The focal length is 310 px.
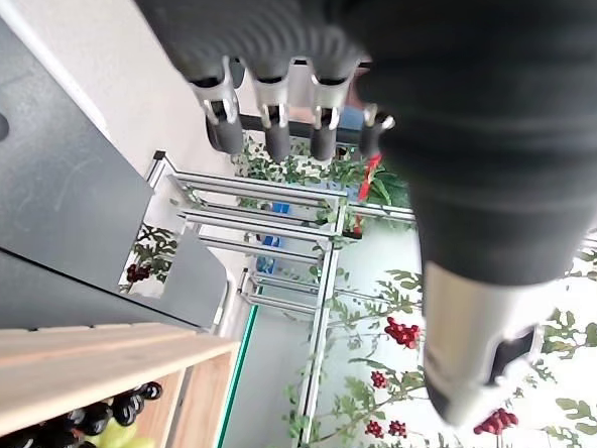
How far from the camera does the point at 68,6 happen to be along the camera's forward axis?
26.94 inches

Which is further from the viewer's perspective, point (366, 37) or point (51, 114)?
point (51, 114)

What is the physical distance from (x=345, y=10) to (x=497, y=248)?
0.183ft

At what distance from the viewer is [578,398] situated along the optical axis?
696mm

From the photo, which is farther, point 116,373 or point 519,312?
point 116,373

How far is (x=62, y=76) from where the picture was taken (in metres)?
0.662

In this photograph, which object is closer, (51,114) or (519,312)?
(519,312)

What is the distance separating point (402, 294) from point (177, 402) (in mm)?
710

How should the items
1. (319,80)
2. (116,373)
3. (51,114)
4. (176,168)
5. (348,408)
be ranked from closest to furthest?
(319,80) → (116,373) → (51,114) → (348,408) → (176,168)

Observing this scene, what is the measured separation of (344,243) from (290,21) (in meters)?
0.854

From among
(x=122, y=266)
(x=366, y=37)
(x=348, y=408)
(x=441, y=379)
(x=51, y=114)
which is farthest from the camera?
(x=348, y=408)

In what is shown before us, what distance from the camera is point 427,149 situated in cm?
6.0

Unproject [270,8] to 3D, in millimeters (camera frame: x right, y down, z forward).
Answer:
(-6, -46, 71)

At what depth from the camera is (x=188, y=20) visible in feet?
0.251

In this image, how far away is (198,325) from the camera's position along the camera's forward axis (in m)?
0.564

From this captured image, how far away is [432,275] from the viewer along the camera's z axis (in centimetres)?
7.3

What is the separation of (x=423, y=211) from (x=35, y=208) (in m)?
0.309

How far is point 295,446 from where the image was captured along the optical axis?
65.6cm

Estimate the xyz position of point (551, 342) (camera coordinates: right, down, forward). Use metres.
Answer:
(0.627, 0.294, 0.738)

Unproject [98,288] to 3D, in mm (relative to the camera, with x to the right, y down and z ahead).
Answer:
(-208, 68, 335)

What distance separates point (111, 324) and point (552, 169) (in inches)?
16.11

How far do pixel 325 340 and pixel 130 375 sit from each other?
650 mm

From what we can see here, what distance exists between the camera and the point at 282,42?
0.080m
